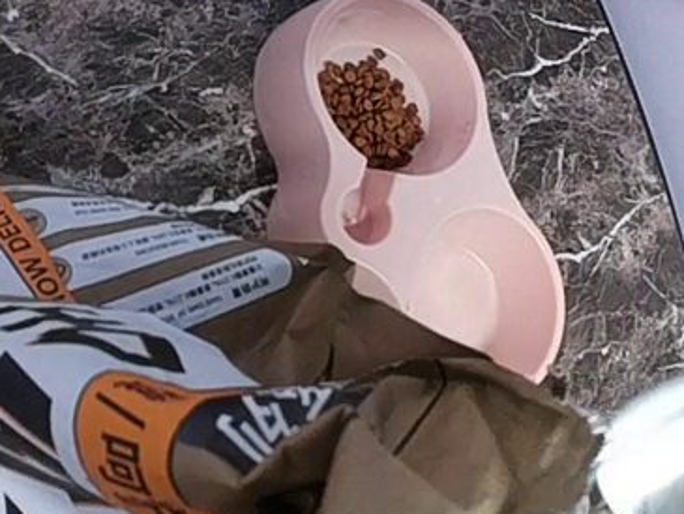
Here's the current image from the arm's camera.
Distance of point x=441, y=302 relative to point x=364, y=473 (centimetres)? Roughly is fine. 37
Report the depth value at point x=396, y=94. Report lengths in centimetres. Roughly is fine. 44
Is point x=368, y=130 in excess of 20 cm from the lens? Yes.
